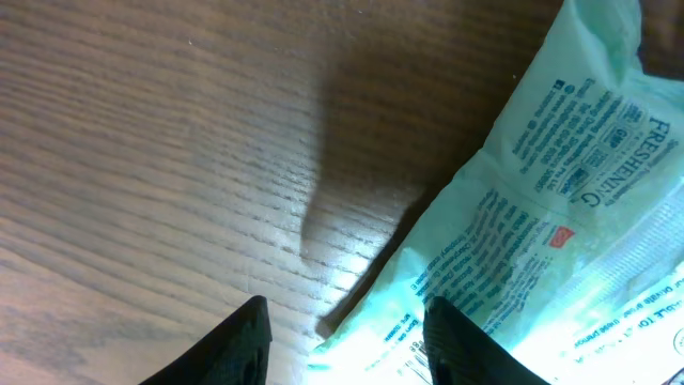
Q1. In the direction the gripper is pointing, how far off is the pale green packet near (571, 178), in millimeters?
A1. Around 9 mm.

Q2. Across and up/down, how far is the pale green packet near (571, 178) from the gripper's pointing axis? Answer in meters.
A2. 0.058 m right, 0.037 m up.

